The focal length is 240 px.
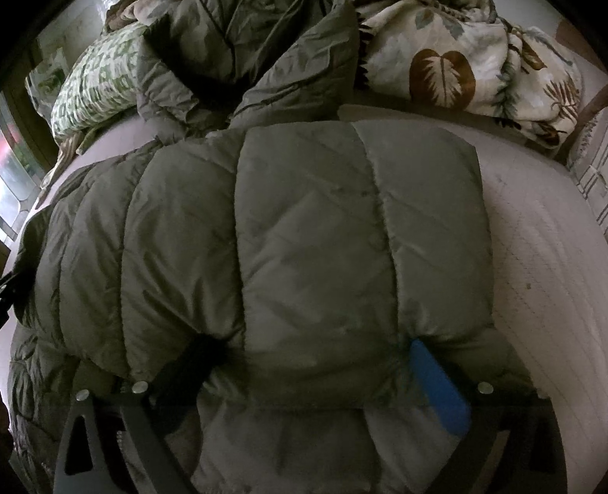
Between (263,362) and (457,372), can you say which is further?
(263,362)

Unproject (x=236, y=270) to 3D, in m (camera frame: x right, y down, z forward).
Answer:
(-0.032, 0.011, 0.108)

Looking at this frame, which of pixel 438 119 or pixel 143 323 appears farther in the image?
pixel 438 119

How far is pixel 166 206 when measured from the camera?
112mm

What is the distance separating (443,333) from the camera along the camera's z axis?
88mm

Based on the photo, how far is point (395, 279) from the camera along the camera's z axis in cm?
9.9

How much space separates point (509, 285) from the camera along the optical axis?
151 millimetres

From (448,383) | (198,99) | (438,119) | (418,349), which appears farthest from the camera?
(438,119)

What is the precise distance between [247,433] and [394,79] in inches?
17.27

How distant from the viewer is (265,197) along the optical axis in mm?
112

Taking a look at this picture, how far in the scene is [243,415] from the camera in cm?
9.2

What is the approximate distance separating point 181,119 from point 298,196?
208 millimetres

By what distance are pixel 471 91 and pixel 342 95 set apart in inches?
9.07

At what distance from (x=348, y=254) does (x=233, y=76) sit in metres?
0.290

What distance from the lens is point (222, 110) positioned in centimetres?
23.6

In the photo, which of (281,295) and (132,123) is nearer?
(281,295)

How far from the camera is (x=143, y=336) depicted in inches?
3.75

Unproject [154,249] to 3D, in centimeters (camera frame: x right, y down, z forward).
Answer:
(-7.8, 0.0, 10.7)

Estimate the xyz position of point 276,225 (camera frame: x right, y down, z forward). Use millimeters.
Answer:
(-12, -10, 108)

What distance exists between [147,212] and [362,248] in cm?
11.5

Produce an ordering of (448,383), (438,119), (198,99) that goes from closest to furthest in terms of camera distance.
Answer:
1. (448,383)
2. (198,99)
3. (438,119)

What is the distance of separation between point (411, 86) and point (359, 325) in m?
0.373

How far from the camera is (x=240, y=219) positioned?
0.112 m
